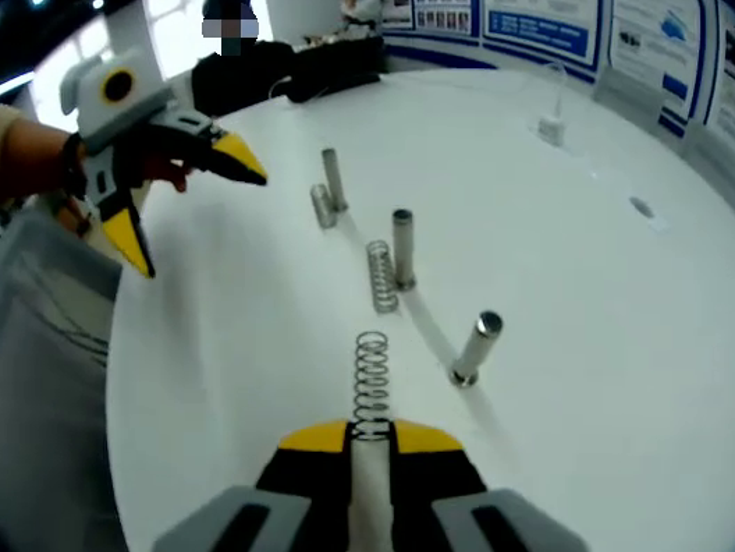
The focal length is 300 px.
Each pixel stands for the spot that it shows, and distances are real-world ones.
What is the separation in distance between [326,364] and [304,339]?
23mm

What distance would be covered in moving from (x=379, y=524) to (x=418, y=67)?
13.412ft

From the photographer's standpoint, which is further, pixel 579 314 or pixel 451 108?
pixel 451 108

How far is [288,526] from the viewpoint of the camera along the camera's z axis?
0.043m

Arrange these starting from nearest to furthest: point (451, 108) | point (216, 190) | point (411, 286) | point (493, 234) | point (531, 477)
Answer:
point (531, 477) < point (411, 286) < point (493, 234) < point (216, 190) < point (451, 108)

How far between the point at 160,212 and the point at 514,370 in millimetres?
415

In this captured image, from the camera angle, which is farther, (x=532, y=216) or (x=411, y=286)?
(x=532, y=216)

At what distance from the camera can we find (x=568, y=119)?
1.407 ft

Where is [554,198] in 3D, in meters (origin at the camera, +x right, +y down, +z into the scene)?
(0.191, -0.081, 0.248)

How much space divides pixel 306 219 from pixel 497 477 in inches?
9.39

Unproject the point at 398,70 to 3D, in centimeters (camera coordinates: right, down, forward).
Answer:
(43.2, -294.2, 341.6)

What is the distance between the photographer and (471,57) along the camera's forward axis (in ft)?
7.163

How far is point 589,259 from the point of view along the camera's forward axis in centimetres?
19.4

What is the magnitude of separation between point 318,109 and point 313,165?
0.790 ft

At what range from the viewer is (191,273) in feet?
0.736

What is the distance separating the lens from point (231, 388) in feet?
0.512

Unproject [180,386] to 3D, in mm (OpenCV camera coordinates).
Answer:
(-126, 73, 157)

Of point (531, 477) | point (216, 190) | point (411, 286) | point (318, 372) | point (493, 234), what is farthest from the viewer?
point (216, 190)

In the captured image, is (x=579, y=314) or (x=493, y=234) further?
(x=493, y=234)

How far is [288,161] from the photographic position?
33.6 cm

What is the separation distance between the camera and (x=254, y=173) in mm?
165

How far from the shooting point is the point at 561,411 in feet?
0.412

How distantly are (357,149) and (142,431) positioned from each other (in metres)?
0.358
